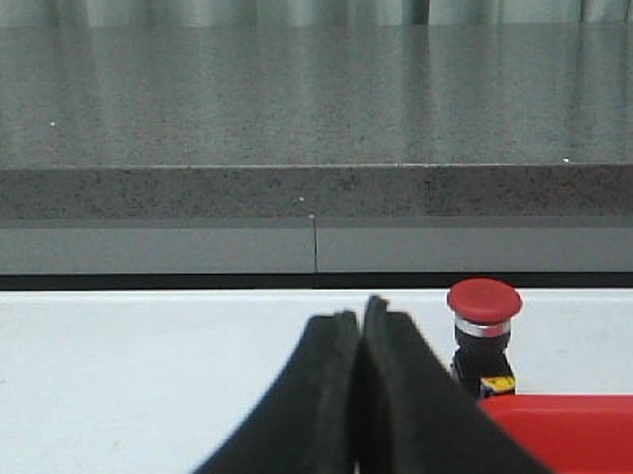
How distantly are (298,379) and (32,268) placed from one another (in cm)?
54.2

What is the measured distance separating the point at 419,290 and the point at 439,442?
497mm

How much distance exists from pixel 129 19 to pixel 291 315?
2.462 ft

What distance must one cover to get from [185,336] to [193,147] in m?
0.146

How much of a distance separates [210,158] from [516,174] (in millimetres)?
216

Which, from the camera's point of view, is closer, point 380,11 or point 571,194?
point 571,194

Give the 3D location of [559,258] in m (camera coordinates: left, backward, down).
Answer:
(-0.179, -0.569, 0.016)

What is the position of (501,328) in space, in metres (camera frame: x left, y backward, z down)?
(-0.095, -0.398, 0.047)

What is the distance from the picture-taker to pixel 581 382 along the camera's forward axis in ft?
1.511

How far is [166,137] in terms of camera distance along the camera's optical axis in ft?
2.007

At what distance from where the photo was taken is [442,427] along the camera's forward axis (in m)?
0.085

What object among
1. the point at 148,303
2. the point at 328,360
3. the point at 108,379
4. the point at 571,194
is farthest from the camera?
the point at 148,303

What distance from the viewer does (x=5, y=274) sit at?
0.606 meters

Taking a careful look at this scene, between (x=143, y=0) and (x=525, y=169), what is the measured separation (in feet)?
2.563

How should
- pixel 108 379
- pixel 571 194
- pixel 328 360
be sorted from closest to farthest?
pixel 328 360, pixel 108 379, pixel 571 194

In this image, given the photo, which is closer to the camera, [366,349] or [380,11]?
[366,349]

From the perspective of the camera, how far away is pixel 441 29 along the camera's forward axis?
106.6 cm

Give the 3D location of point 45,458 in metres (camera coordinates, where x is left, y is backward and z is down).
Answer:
(0.140, -0.424, 0.114)

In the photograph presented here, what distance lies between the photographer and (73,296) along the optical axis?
587 mm

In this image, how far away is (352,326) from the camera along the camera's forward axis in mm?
119

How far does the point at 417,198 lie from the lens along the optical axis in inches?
21.30

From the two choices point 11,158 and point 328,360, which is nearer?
point 328,360

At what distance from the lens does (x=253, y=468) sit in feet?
0.258
